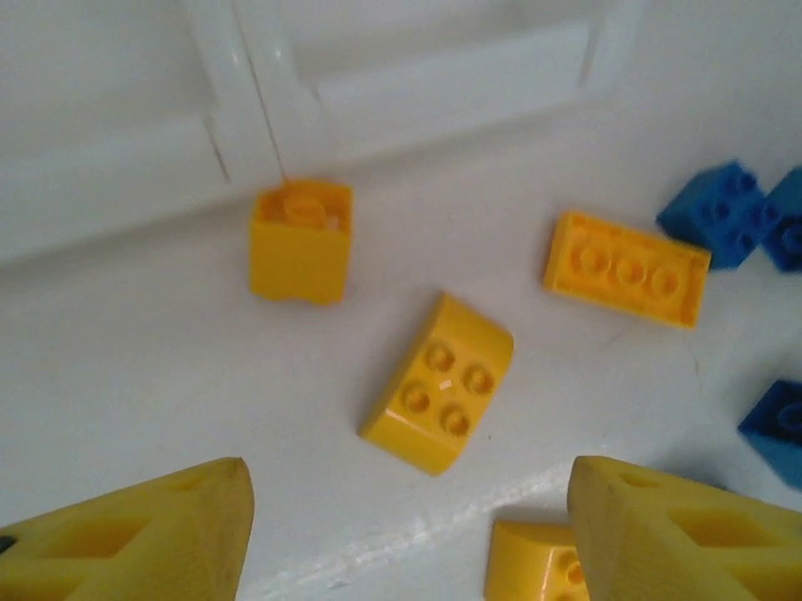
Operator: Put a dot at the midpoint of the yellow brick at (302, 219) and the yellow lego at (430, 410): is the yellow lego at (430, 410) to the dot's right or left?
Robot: right
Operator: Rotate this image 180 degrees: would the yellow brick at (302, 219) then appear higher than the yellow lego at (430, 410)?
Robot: no
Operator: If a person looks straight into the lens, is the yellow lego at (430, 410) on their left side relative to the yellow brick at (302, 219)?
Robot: yes
